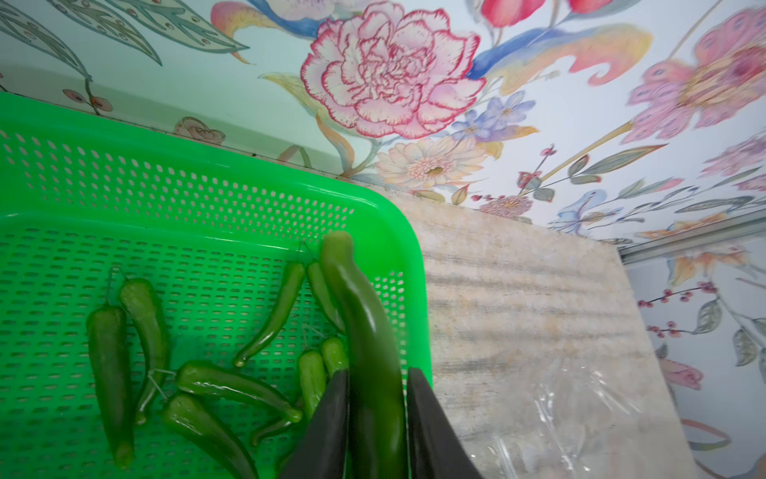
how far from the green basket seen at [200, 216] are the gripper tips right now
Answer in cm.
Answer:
23.1 cm
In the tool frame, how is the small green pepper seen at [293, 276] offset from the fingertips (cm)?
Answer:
8.5 cm left / 6.8 cm down / 15.7 cm forward
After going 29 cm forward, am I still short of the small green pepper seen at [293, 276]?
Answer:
No
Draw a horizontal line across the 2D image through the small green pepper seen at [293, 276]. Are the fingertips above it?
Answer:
No
